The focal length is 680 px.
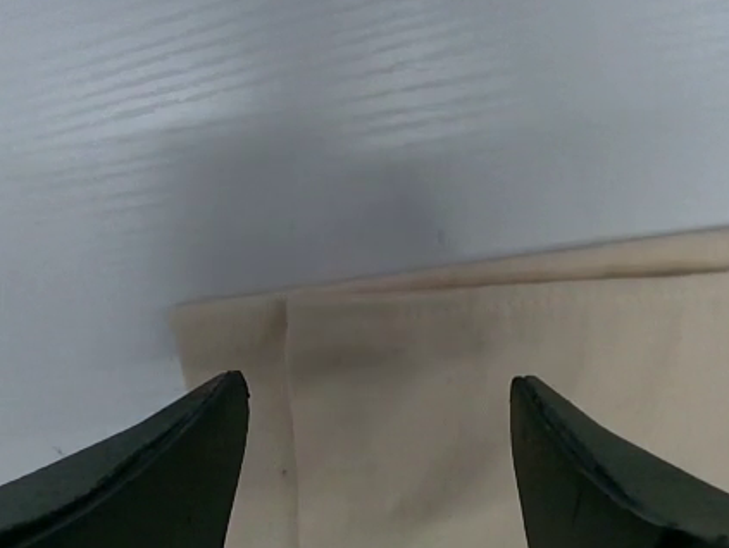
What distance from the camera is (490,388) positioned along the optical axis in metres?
0.189

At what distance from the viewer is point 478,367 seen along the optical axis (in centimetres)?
18.7

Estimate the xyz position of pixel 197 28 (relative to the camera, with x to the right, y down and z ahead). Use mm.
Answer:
(-38, -56, 159)

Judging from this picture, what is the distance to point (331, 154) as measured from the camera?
16.9cm

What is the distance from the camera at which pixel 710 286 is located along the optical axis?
0.185 m

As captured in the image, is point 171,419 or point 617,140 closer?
point 171,419

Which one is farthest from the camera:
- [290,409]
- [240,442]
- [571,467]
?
[290,409]

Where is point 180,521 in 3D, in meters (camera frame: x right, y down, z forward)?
(-0.029, 0.039, 0.105)

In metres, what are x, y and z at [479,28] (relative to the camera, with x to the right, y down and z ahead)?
(0.028, -0.059, 0.163)

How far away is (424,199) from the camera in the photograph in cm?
17.4

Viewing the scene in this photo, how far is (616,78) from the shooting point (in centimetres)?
16.9

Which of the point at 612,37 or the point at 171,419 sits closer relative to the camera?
the point at 171,419

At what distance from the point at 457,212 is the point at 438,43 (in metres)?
0.041

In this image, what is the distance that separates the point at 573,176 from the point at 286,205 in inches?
2.91

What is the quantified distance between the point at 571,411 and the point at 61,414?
135 mm

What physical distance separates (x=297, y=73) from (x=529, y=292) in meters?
0.082

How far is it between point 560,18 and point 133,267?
0.122m

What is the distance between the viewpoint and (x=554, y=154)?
6.80 inches

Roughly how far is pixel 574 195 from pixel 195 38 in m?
0.101

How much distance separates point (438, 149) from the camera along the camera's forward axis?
170 mm

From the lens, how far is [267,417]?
187 millimetres

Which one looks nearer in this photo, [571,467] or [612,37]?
[571,467]

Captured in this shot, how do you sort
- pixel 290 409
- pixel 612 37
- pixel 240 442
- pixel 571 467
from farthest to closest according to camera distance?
pixel 290 409, pixel 612 37, pixel 240 442, pixel 571 467
